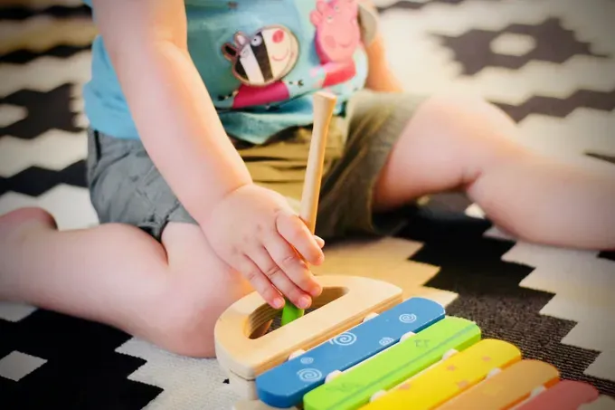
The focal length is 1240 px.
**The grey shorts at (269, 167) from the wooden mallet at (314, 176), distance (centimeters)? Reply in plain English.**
Going straight from the grey shorts at (269, 167) to the wooden mallet at (314, 176) covers 20.7 cm.

